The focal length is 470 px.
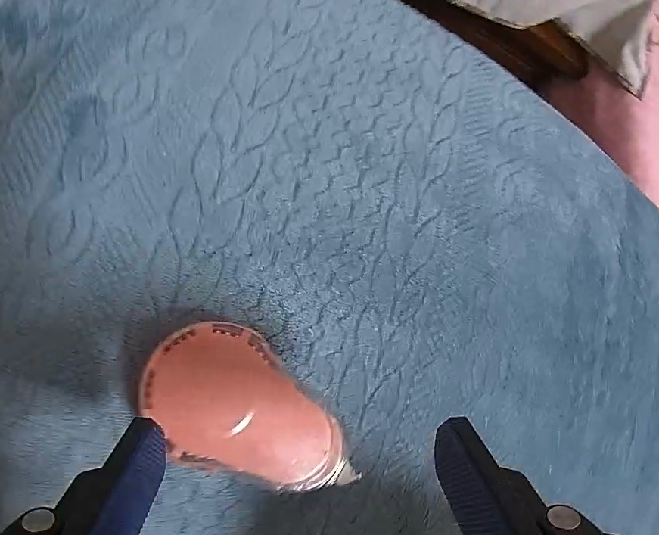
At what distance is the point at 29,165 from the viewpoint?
0.461 feet

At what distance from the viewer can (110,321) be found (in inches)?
5.62

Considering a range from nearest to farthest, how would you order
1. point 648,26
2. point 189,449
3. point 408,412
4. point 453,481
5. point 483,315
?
point 453,481, point 189,449, point 408,412, point 483,315, point 648,26

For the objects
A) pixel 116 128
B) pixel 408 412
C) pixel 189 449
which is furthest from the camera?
pixel 408 412

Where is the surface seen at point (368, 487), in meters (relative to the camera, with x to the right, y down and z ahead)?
(0.016, 0.084, 0.165)

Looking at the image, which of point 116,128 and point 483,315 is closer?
point 116,128

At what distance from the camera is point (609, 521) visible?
8.43 inches

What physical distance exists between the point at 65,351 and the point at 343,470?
109mm

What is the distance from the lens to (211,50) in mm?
175

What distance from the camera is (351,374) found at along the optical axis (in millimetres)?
171

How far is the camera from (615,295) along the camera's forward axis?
24.1 centimetres

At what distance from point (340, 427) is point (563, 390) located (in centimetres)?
12.6

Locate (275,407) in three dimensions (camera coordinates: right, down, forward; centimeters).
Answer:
(-1.7, 4.5, 14.4)

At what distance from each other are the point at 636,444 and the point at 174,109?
0.313m

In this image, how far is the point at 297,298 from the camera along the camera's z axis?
16.9 cm

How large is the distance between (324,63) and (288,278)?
100 millimetres

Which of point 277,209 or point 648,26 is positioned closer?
point 277,209

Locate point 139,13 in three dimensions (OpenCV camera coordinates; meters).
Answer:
(-0.079, -0.111, 0.167)

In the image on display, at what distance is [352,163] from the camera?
0.618ft

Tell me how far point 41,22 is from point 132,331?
0.457 ft

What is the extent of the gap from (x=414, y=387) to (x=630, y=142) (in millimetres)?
561

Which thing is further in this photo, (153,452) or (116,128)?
(116,128)

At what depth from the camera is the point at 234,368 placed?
142 millimetres
